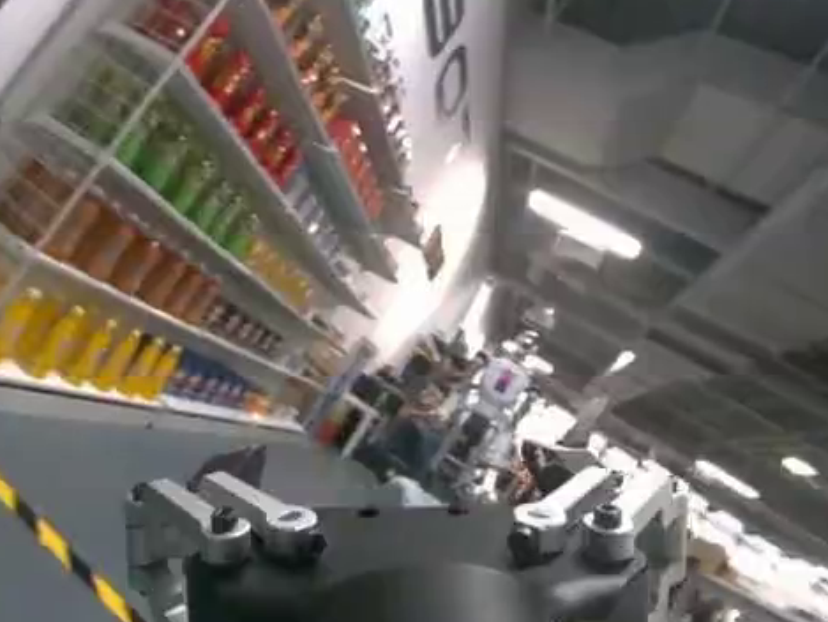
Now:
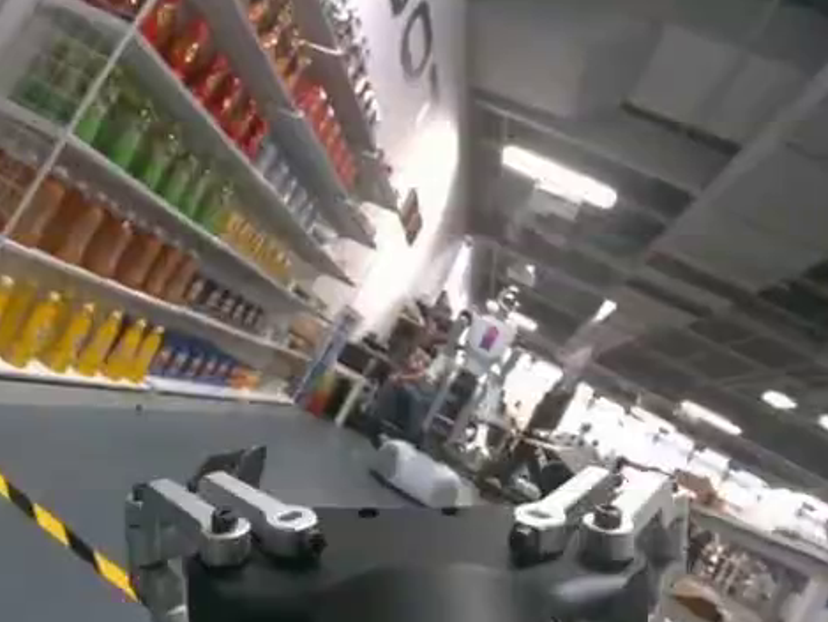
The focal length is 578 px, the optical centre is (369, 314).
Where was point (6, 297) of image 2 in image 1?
[31, 309]
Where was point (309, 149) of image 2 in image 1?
[339, 182]
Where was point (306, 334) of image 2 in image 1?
[321, 363]
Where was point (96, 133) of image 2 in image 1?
[134, 155]
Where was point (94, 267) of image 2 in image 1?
[120, 285]
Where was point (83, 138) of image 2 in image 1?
[121, 160]
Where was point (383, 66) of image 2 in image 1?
[418, 106]
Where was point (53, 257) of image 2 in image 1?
[82, 272]
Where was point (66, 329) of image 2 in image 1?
[87, 344]
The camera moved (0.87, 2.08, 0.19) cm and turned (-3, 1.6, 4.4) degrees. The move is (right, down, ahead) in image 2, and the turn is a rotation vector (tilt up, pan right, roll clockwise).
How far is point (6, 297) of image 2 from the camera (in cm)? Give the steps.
Match in image 1: (31, 309)
Lens distortion: small
With the camera's turn undone = (31, 309) rotated by (3, -1.6, -4.4) degrees = (8, 305)
Shift in y = 305 - 297 = 8 px, too small to triangulate
Depth by eye ≈ 143.7 cm
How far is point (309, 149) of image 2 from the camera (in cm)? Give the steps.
Match in image 1: (339, 182)
Lens distortion: small
With the camera's turn undone = (339, 182) rotated by (3, -1.6, -4.4) degrees = (311, 153)
Shift in y = 153 - 149 = 4 px, too small to triangulate
Depth by eye ≈ 248.5 cm
